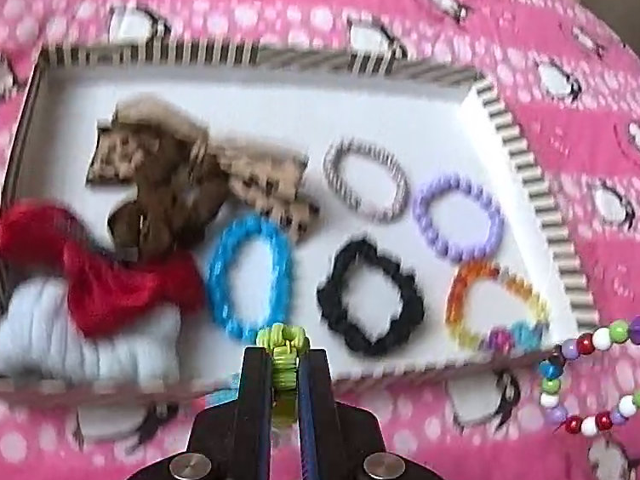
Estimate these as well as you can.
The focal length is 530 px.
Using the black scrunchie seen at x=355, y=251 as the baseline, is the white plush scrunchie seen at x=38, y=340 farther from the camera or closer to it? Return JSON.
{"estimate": "closer"}
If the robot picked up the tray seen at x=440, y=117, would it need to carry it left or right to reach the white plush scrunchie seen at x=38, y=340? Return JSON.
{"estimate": "left"}
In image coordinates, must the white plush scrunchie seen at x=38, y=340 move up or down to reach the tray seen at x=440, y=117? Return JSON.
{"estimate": "up"}
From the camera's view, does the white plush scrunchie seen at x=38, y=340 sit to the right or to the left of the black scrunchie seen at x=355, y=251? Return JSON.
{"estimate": "left"}
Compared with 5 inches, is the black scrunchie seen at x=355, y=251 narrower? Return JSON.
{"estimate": true}
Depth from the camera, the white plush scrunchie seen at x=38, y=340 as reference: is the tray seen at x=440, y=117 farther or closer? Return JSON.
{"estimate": "farther"}
